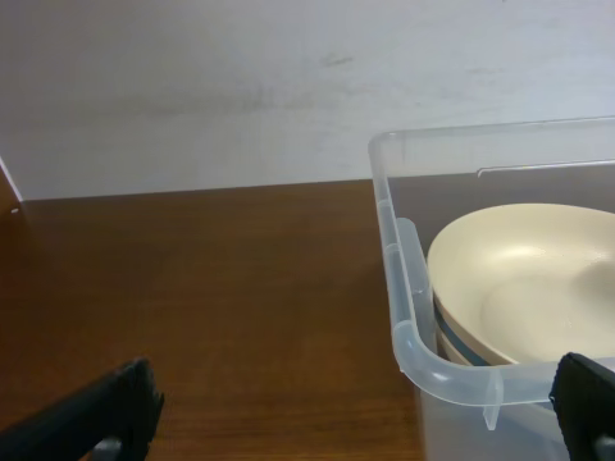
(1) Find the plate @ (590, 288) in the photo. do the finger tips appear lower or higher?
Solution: Lower
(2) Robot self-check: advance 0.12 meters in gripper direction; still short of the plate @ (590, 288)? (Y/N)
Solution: Y
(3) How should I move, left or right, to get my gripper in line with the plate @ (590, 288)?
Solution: Right
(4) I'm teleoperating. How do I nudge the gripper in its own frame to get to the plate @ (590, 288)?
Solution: Right 0.182 meters; down 0.113 meters; forward 0.205 meters
